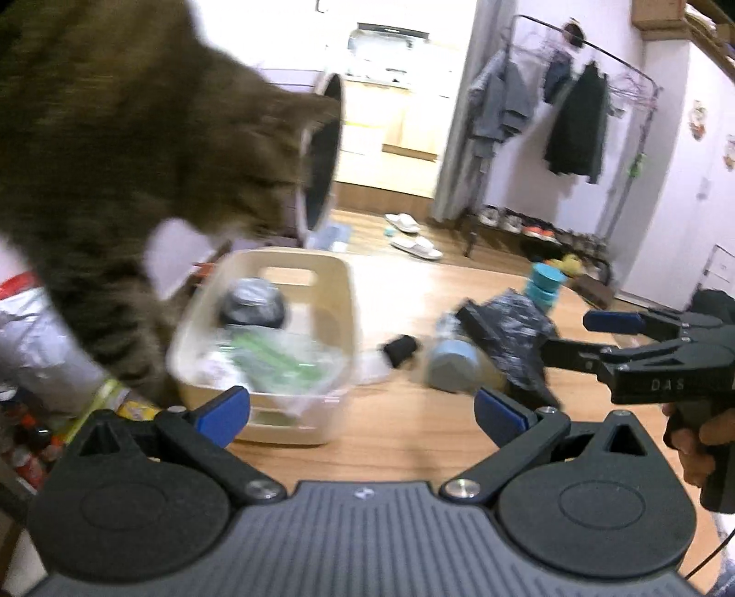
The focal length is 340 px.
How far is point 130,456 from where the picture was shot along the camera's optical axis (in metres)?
0.06

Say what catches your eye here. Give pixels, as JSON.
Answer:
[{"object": "cat", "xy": [115, 175]}]

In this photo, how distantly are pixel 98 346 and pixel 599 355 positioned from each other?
288 millimetres

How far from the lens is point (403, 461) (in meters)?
0.26

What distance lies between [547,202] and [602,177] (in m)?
0.48

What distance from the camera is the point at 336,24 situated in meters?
2.05

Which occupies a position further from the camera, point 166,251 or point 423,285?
point 166,251

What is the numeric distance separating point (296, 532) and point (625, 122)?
8.566ft

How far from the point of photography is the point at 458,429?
29.1cm

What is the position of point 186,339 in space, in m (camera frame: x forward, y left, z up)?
(0.242, 0.137, -0.022)

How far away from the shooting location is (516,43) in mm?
1365

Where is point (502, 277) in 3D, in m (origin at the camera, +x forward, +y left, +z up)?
(0.551, -0.238, 0.058)

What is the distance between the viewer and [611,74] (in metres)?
1.25

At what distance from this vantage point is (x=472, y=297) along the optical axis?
481 mm

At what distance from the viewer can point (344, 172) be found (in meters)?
2.32

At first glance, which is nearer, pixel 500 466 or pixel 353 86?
pixel 500 466

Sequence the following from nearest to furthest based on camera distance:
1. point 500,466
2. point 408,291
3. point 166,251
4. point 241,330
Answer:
point 500,466, point 241,330, point 408,291, point 166,251

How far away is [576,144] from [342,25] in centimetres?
225.1
